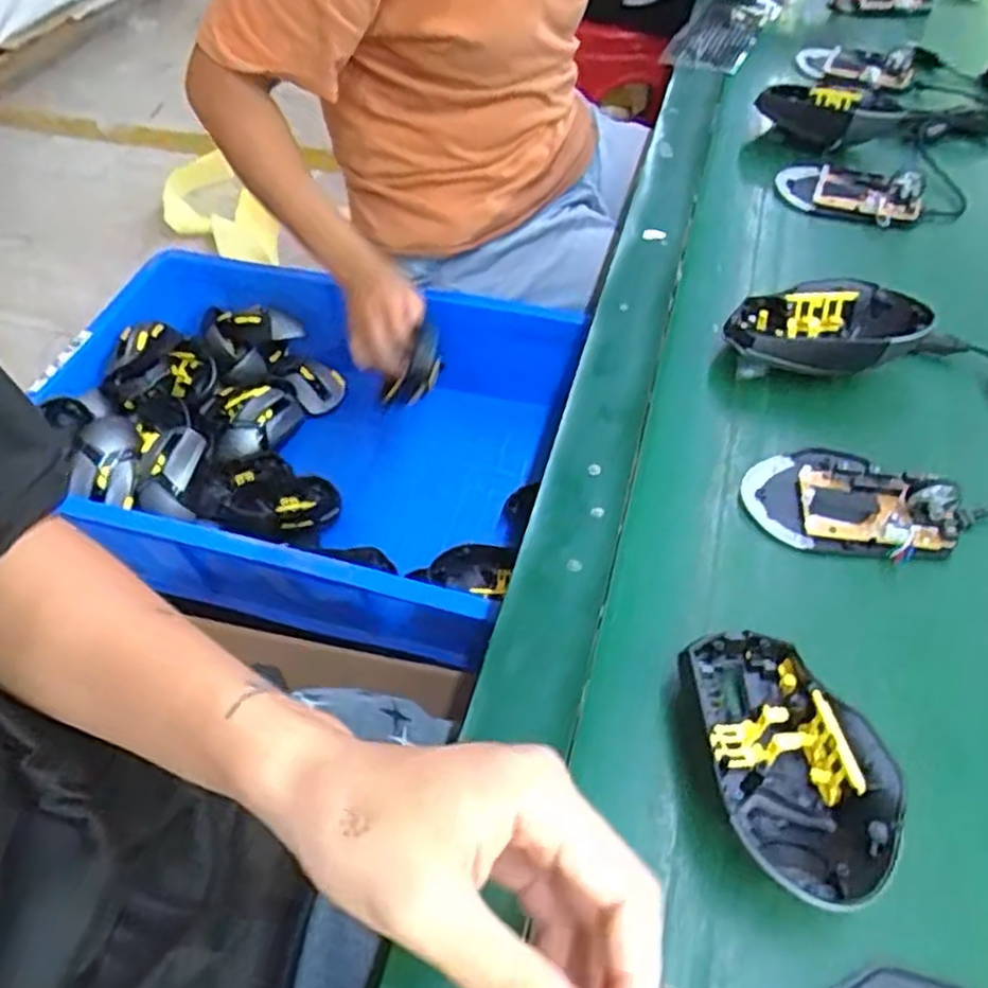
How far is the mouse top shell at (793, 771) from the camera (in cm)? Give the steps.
Edges: (700, 637), (871, 900)
Physical size ≈ 13.2 cm
Size in the image = √((871 - 700)² + (900 - 637)²) = 314 px
Focal length ≈ 760 px
Distance = focal length × physical size / size in the image = 760 × 13.2 / 314 = 31.9 cm
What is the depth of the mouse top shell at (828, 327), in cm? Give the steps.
Edges: (722, 327), (933, 327)
Physical size ≈ 13.6 cm
Size in the image = 933 - 722 = 211 px
Distance = focal length × physical size / size in the image = 760 × 13.6 / 211 = 49.0 cm
